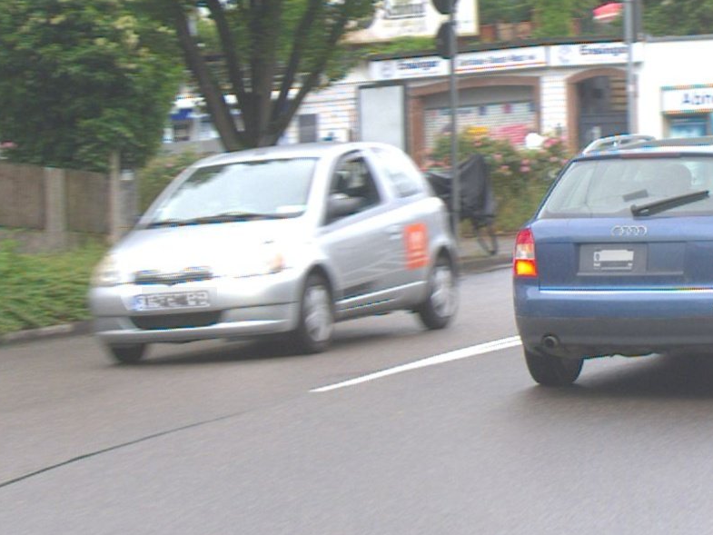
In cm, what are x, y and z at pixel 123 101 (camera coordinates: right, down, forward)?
(-314, -222, 4175)

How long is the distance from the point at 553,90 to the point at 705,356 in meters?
45.7

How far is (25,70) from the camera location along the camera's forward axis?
4270 centimetres

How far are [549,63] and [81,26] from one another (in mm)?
22008

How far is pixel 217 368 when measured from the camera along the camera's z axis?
20.9 m

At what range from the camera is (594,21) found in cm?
6194

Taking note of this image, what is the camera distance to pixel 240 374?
20849 mm

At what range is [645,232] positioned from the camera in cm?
1680

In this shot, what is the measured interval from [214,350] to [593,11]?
39.4 m

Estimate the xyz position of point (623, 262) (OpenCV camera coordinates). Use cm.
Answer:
(144, -3, 1681)

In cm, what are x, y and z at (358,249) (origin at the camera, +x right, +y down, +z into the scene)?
(1, -13, 2224)

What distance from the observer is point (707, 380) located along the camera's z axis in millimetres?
17046

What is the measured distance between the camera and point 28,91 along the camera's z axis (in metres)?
42.7

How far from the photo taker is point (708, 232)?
54.5ft

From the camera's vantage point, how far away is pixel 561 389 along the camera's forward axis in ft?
57.8
